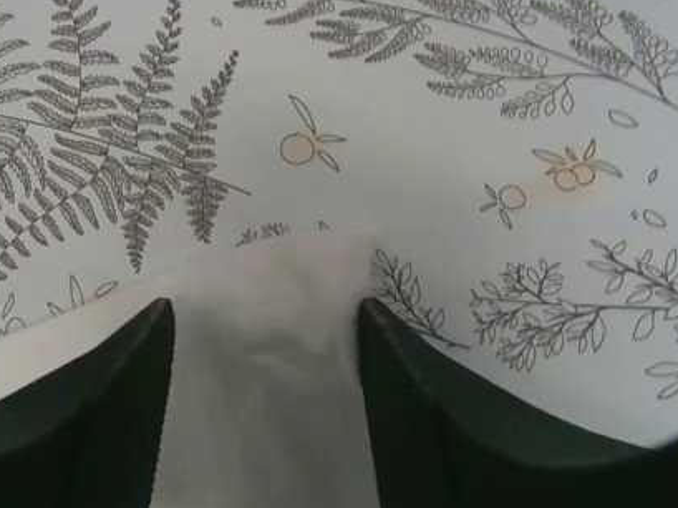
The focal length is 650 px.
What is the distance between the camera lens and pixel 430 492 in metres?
0.083

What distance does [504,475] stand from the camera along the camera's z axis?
0.058 metres

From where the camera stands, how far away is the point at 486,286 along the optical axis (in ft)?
0.504

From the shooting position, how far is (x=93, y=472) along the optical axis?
82 mm

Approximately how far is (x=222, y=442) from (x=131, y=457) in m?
0.055

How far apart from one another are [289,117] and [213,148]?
21 mm

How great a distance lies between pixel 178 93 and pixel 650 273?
12.0cm

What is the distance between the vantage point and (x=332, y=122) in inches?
6.29

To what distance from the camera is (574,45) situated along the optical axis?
0.513 ft

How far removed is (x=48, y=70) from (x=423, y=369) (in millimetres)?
131

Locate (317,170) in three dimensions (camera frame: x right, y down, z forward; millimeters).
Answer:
(-5, -21, 159)

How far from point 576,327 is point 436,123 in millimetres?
56

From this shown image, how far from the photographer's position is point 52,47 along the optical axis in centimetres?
16.8

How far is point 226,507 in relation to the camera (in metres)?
0.154

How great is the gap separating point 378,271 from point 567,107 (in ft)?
0.190

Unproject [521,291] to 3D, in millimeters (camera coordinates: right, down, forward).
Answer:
(41, 8, 153)

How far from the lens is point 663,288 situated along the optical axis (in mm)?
151

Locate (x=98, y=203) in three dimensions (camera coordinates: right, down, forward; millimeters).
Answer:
(-62, -13, 163)
